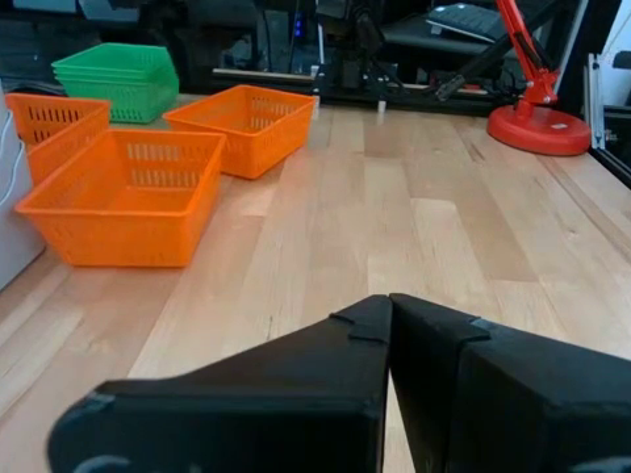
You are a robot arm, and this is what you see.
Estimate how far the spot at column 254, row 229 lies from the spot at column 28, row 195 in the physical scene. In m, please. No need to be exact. 0.18
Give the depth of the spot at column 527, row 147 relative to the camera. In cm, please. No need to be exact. 59
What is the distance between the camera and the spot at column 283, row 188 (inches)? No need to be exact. 20
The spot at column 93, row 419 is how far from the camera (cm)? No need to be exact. 4
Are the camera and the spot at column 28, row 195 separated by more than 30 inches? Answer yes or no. No.
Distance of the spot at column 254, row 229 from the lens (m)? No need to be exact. 0.43
